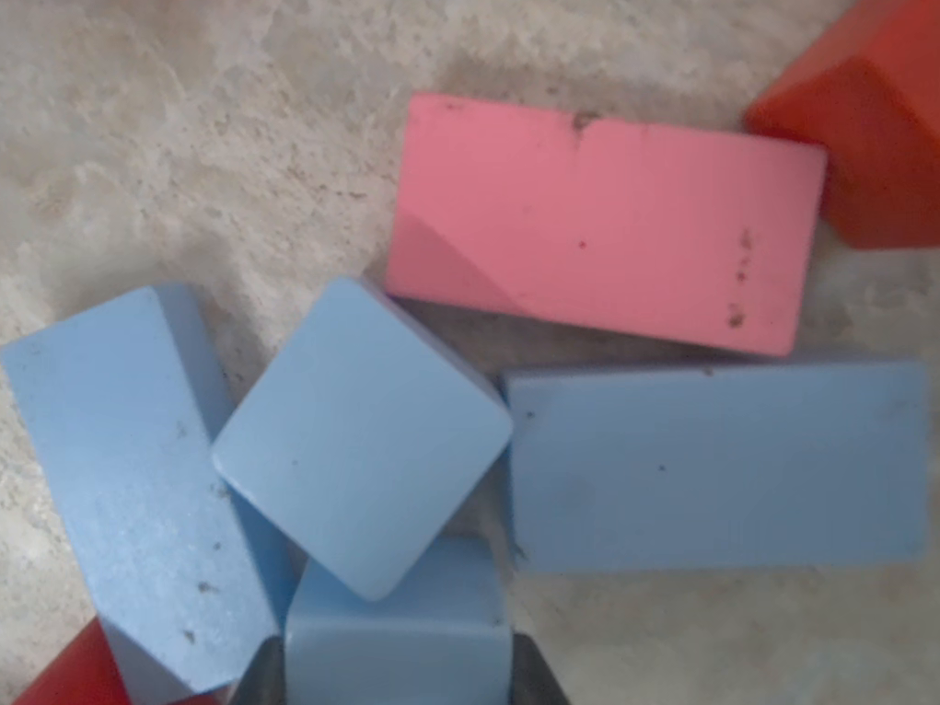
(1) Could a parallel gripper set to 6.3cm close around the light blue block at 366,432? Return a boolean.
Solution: true
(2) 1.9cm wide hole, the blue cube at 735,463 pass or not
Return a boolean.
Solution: false
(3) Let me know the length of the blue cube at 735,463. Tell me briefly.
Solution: Roughly 6.1cm at its longest.
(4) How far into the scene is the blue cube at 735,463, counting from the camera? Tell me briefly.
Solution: Estimated at 9.4cm.
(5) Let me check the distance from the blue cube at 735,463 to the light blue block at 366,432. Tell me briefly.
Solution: approx 5.7cm
